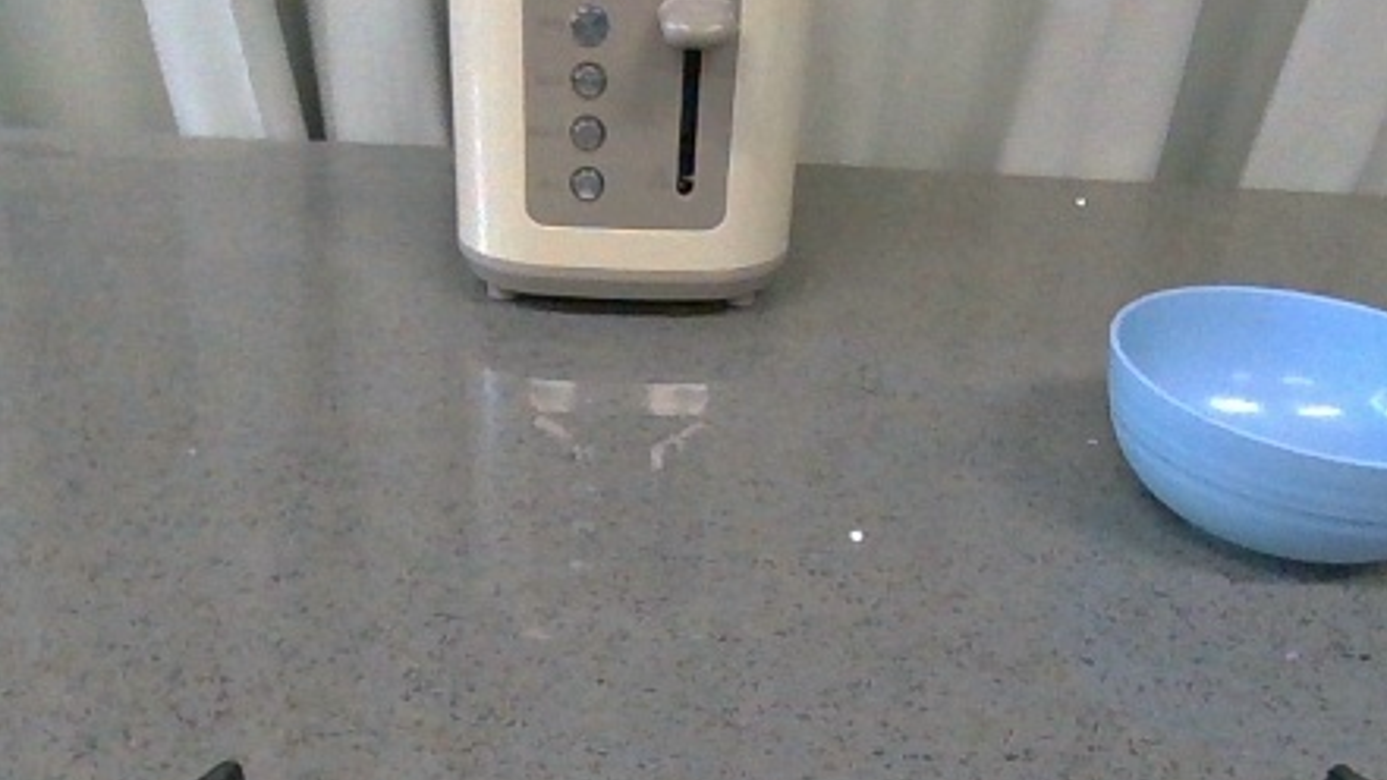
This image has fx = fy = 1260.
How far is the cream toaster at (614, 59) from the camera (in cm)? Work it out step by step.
Actual size ≈ 14.3 cm
Edges: (452, 54), (804, 65)
Size in the image = √((804 - 452)² + (65 - 54)²) = 352 px
Distance from the camera = focal length × actual size / size in the image = 1260 × 14.3 / 352 = 51.2 cm
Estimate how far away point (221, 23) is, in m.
0.739
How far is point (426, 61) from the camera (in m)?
0.770
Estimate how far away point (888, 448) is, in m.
0.473
